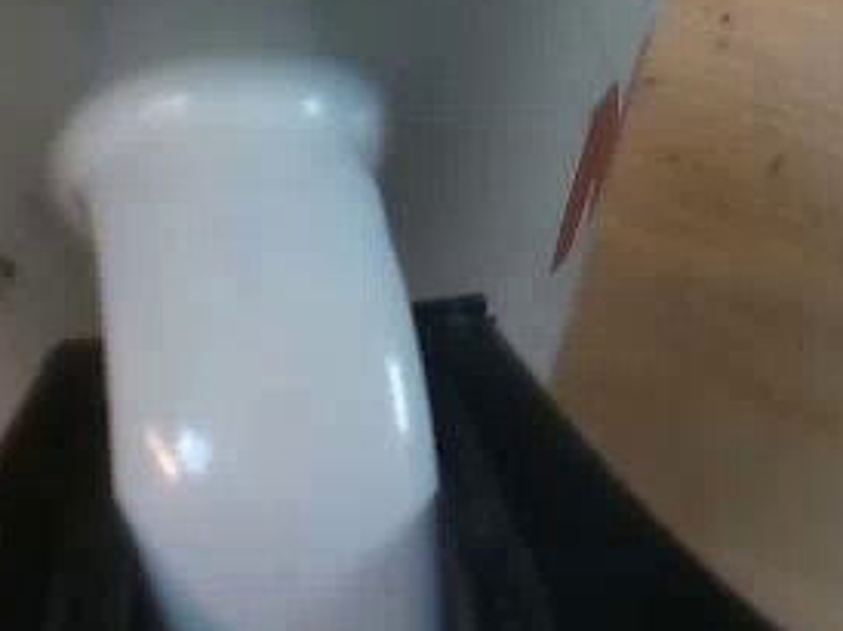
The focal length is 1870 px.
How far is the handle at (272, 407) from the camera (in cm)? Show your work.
Real size ≈ 1.6 cm
Edge pixels: (111, 434), (421, 384)
Size in the image = √((421 - 111)² + (434 - 384)²) = 314 px
Distance = focal length · real size / size in the image = 1870 · 1.6 / 314 = 9.5 cm
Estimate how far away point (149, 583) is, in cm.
8.6
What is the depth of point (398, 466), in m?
0.090
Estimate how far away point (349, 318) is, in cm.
9.5
